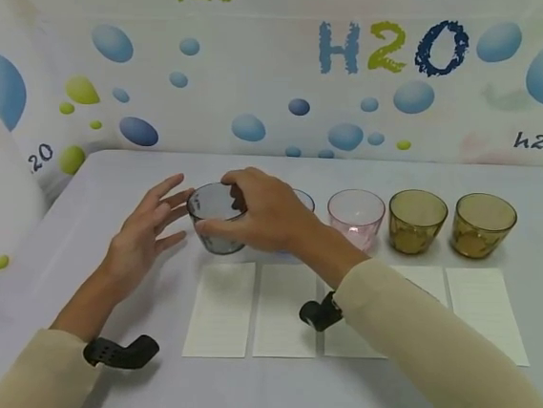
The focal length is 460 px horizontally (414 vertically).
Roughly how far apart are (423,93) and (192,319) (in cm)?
46.8

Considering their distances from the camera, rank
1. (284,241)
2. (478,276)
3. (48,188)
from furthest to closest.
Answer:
(48,188)
(478,276)
(284,241)

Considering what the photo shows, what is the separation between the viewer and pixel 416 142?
72.9cm

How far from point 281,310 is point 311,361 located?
7.5 centimetres

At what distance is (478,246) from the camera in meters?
0.570

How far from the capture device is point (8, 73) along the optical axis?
2.164 ft

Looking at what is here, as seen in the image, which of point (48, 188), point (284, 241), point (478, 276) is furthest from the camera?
point (48, 188)

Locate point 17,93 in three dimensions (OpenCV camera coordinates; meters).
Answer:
(-0.365, -0.177, 0.680)

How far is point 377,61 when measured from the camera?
2.043ft

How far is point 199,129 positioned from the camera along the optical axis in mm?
758

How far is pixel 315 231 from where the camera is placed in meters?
0.467

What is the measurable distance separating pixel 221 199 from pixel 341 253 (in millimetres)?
183

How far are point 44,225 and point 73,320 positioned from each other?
25.9 cm

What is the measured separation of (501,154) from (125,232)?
59.4 cm

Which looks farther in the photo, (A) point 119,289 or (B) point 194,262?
(B) point 194,262

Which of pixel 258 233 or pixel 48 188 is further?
pixel 48 188

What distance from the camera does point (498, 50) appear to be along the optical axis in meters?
0.593

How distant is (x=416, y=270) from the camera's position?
0.588 metres

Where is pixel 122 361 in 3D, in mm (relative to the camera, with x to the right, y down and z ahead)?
(-145, 170, 461)

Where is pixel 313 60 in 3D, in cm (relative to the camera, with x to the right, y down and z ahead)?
(5.9, -22.2, 63.1)

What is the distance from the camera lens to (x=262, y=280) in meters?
0.584

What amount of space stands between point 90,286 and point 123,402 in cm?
13.4
